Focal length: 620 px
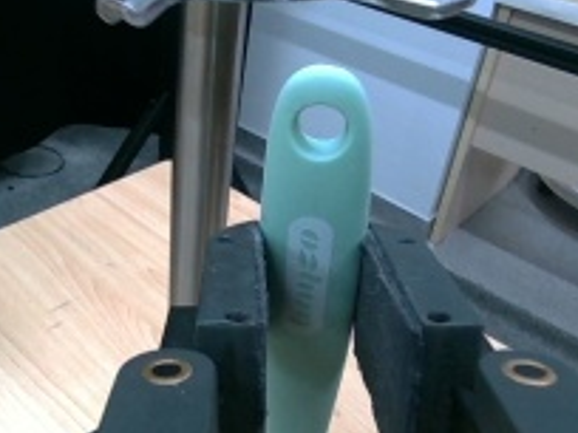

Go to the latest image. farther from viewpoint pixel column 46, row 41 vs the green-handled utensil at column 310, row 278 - pixel column 46, row 41
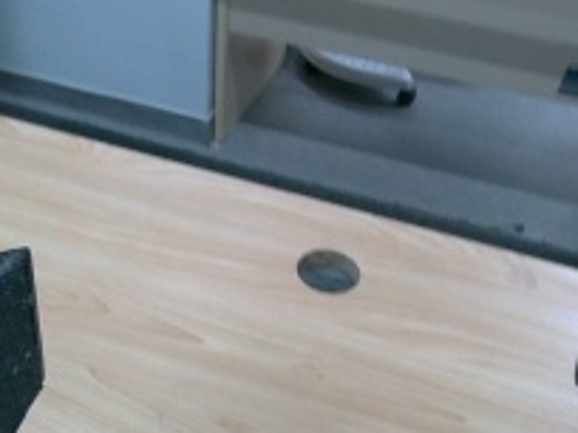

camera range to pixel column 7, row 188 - 0.52 meters
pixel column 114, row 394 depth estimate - 0.37 meters
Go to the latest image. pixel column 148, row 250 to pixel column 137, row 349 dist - 0.10 meters
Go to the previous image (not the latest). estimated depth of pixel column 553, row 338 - 1.47 meters
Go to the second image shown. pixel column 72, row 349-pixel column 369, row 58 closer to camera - pixel column 72, row 349
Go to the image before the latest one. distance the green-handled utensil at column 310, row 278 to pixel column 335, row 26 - 1.60 meters
